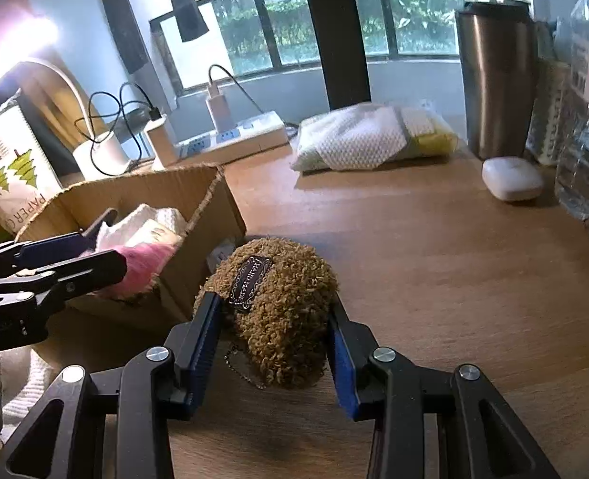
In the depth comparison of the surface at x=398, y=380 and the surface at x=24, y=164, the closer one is the surface at x=398, y=380.
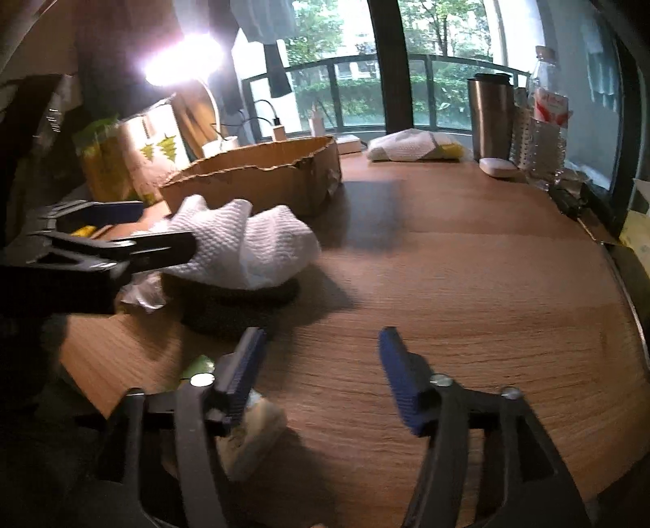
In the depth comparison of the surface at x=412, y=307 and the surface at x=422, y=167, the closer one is the surface at x=412, y=307.
